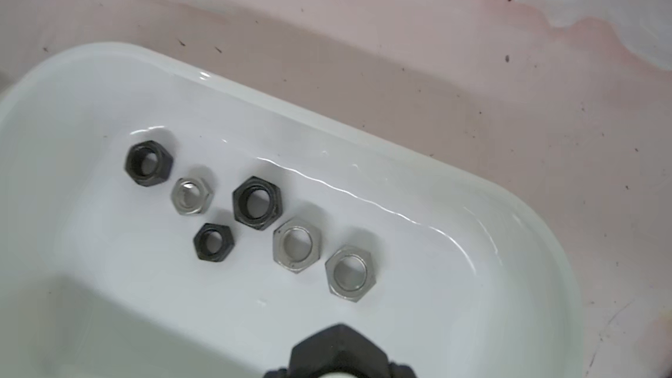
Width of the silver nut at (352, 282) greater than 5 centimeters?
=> Nope
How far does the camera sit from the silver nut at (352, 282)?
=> 206 millimeters
